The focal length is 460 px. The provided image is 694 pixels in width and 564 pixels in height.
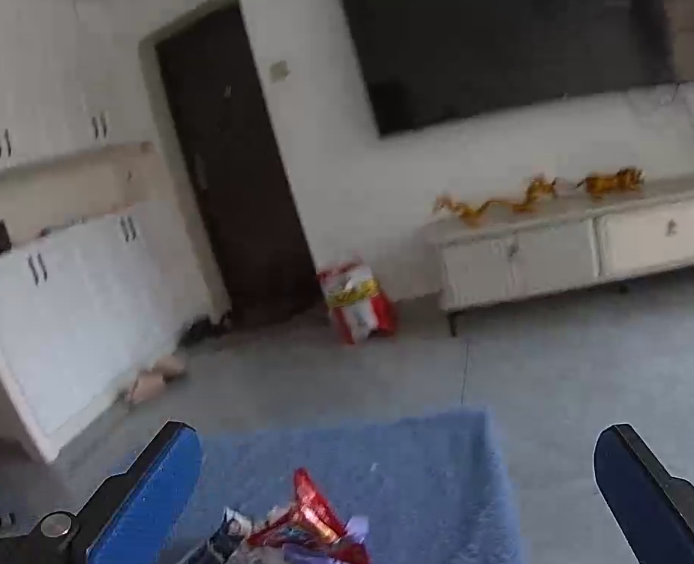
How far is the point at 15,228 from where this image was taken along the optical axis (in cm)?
200.3

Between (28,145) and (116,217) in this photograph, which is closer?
(28,145)

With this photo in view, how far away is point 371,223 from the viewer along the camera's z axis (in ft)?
6.70

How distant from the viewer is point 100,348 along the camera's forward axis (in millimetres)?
2211

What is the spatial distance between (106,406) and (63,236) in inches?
35.86

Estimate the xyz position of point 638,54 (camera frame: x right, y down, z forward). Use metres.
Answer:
(1.134, -0.929, 1.413)

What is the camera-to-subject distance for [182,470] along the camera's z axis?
0.10m

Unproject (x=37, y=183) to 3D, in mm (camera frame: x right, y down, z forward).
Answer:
(-1781, -561, 2165)

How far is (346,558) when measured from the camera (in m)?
0.30

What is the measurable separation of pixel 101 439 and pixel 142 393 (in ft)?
1.17

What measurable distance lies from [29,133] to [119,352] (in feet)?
4.23

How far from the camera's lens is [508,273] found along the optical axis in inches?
64.54

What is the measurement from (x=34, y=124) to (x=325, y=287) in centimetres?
179.4

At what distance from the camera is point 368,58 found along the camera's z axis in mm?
1734

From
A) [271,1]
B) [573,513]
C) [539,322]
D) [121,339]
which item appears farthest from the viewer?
[121,339]

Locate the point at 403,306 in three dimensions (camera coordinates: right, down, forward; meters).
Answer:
(0.261, 0.113, 2.143)

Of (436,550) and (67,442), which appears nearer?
(436,550)

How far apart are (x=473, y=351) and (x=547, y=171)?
0.80 metres

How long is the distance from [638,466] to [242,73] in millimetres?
2938

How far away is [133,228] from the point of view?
2599mm

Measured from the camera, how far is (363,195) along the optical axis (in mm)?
2008

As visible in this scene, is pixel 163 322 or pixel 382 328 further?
pixel 163 322

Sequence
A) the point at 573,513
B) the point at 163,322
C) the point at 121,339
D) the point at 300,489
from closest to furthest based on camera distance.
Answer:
the point at 300,489 < the point at 573,513 < the point at 121,339 < the point at 163,322
